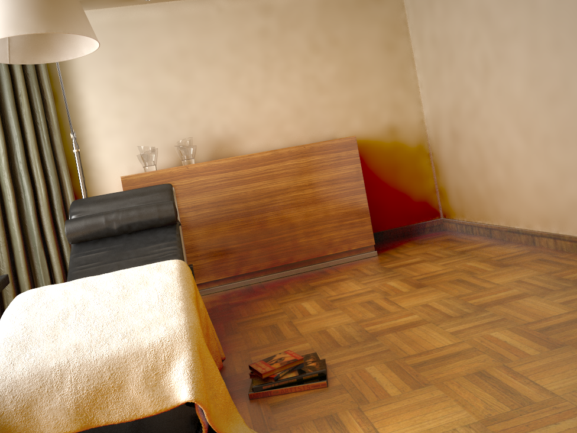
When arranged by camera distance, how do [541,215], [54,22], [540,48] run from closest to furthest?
[54,22] → [540,48] → [541,215]

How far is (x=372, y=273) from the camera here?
11.1ft

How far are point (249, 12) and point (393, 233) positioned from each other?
2.14 metres

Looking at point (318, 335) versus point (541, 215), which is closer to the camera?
point (318, 335)

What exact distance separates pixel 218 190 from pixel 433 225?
191 centimetres

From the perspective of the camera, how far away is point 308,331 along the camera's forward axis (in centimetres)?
250

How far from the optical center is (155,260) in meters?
2.66

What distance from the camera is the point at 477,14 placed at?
3332 millimetres

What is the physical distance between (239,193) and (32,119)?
1456mm

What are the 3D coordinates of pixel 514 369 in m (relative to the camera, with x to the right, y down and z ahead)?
(0.74, 0.50, 1.75)

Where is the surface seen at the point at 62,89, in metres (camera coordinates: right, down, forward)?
(-1.30, -0.74, 2.98)

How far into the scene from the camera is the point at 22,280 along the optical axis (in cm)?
335

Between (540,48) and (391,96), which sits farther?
(391,96)

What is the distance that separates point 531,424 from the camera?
1.43 m

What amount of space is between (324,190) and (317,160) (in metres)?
0.22

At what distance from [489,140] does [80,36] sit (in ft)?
8.70

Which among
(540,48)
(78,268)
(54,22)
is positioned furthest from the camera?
(540,48)

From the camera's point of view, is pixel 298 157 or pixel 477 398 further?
pixel 298 157

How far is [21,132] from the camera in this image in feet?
11.2

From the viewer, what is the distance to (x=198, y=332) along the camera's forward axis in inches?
63.4

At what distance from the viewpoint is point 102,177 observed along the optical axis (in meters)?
3.87

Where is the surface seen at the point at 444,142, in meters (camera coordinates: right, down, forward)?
(1.25, -0.59, 4.12)

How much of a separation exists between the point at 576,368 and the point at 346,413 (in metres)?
0.73
